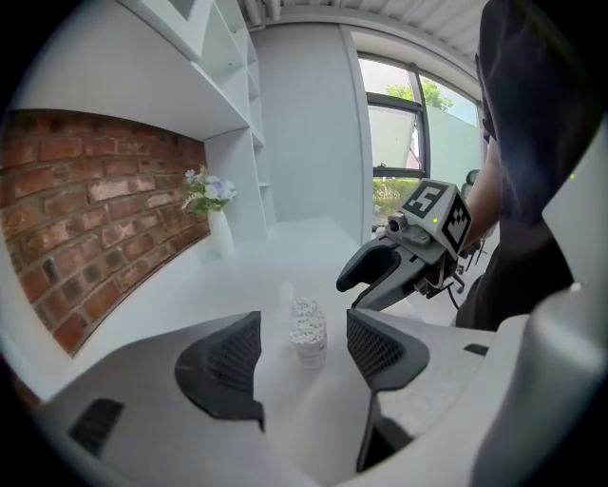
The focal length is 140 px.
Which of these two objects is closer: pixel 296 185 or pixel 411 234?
pixel 411 234

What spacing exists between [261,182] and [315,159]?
0.525 meters

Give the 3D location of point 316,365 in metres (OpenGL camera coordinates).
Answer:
(0.014, -0.165, -0.157)

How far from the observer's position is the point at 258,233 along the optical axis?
0.673 m

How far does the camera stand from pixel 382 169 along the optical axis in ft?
4.240

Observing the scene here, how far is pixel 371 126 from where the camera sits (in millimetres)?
1214

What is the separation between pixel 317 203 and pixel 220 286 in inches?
40.58

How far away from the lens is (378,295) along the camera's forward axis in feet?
0.481

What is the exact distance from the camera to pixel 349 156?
109.2 cm

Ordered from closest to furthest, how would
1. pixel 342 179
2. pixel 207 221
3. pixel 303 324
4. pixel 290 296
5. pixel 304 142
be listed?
pixel 303 324, pixel 290 296, pixel 207 221, pixel 304 142, pixel 342 179

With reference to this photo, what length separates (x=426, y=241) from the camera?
0.458 feet

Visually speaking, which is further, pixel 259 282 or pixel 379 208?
pixel 379 208

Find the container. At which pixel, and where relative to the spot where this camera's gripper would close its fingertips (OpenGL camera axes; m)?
(307, 328), offset (-0.007, -0.044, -0.037)

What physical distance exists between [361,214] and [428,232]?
49.17 inches

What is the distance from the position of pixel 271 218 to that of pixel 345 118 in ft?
3.453

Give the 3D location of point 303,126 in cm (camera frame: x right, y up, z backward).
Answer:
(-2.1, 92.5, -96.6)

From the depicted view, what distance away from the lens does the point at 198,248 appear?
470 mm

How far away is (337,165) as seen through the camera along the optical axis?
111.4 cm
